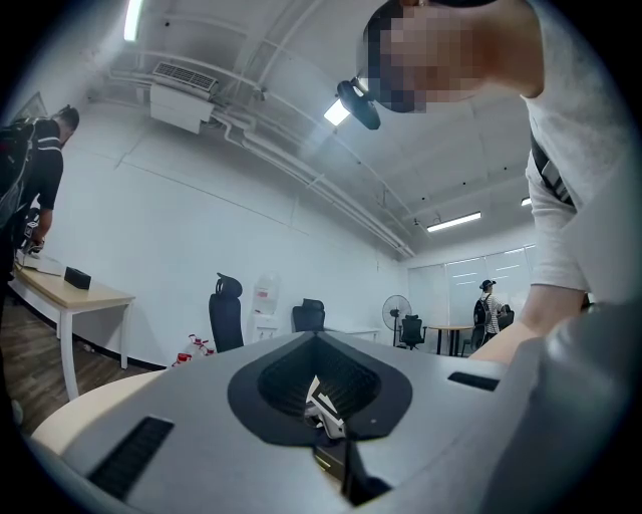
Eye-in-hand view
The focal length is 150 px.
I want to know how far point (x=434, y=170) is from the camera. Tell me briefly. Around 8.0 ft.
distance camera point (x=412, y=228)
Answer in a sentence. Its depth is about 14.3 ft.
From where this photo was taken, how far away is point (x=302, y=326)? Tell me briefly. About 6.3 ft.
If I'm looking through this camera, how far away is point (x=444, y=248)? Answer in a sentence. Its depth is about 11.7 ft.
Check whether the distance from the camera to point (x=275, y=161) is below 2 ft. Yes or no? no
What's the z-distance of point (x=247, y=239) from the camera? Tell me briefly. 6.0 ft from the camera.
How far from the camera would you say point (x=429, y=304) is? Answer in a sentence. That's 11.4 ft.
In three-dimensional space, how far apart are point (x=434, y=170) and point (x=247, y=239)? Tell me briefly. Somewhere around 12.3 ft.
